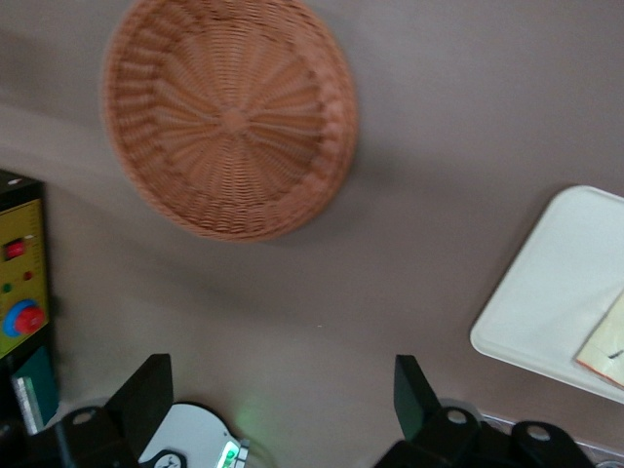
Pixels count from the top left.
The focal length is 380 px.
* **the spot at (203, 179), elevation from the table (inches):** 0.6
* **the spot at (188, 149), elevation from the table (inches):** 0.6
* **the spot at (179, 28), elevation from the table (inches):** 0.8
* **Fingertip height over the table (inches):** 13.9
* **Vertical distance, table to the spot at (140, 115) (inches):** 1.1
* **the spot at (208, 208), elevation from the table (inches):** 1.1
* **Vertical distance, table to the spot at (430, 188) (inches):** 0.0
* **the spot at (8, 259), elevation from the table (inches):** 3.0
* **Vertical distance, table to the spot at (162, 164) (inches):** 0.9
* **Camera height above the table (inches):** 18.9
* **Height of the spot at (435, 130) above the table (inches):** 0.0
